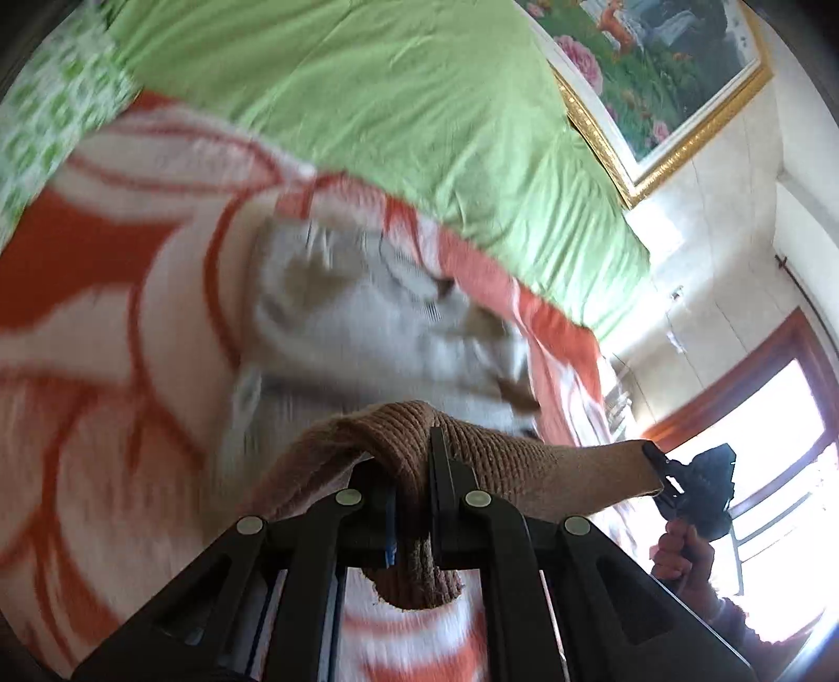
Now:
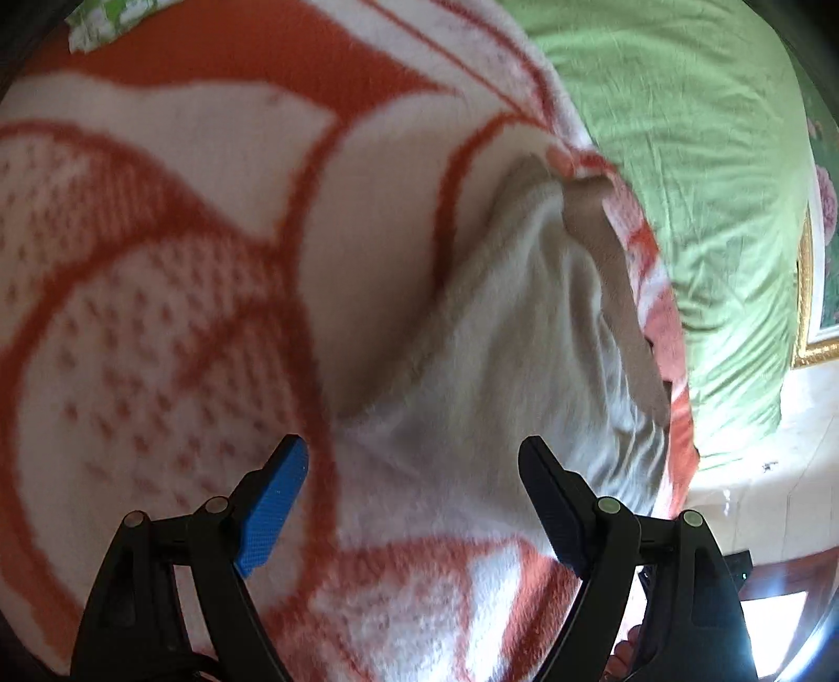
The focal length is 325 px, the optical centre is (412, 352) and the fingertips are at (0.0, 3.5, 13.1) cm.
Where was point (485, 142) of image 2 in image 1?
[222, 240]
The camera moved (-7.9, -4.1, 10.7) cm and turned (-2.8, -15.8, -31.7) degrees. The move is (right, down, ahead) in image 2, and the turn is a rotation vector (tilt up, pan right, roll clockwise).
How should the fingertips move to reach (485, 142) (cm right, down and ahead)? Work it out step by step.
Match in image 1: (222, 240)
Lens distortion: too large to triangulate
Estimated depth ≈ 20.1 cm
Right of the camera ≈ 5.4 cm
Down from the camera ≈ -15.7 cm
From the fingertips = (right, down, depth) - fingertips = (5.4, -15.7, 20.1) - (0.0, 3.5, 13.1) = (5.4, -19.2, 7.0) cm
Between the fingers? no
